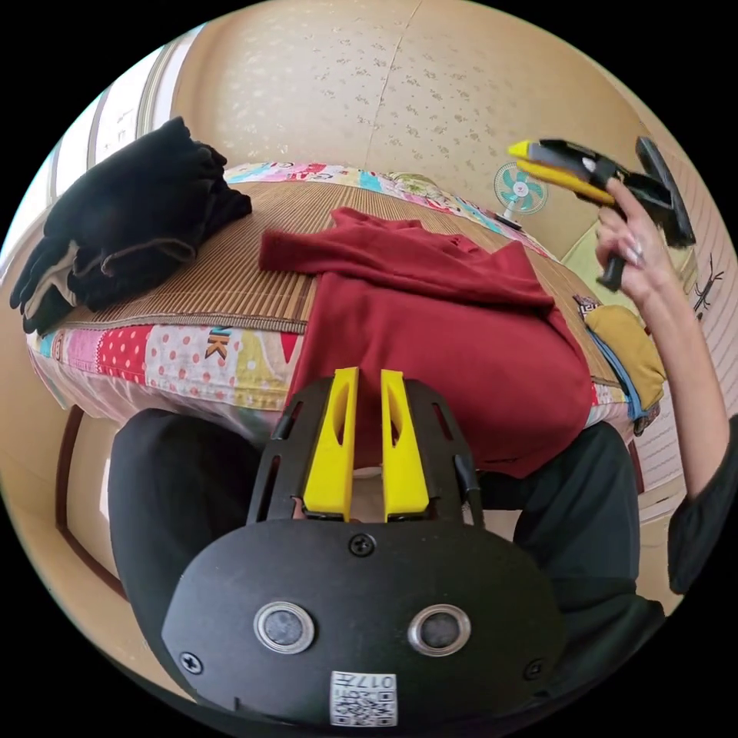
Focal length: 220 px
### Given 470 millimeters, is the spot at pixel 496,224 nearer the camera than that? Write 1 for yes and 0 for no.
0

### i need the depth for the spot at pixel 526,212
1031 millimeters

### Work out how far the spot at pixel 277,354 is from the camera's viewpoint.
185 millimeters

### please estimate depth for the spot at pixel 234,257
253 millimeters

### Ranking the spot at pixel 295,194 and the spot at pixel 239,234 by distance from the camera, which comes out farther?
the spot at pixel 295,194

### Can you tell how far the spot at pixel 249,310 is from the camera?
195 millimeters

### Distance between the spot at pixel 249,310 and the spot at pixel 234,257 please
144 millimeters

